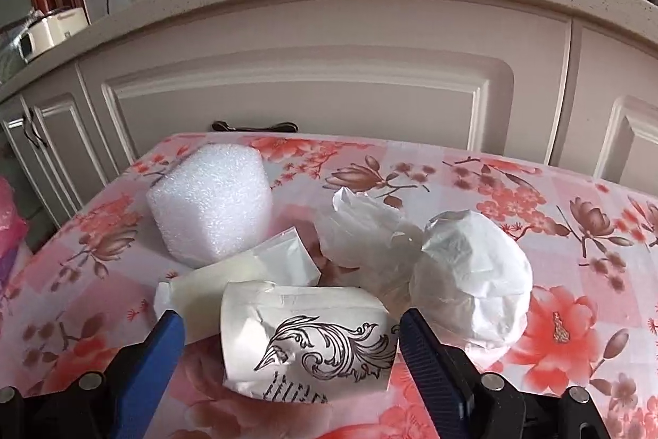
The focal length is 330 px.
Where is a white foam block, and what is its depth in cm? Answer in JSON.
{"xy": [210, 209], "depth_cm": 18.7}
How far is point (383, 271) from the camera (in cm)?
14.7
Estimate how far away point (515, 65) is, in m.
0.230
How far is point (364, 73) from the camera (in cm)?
31.2
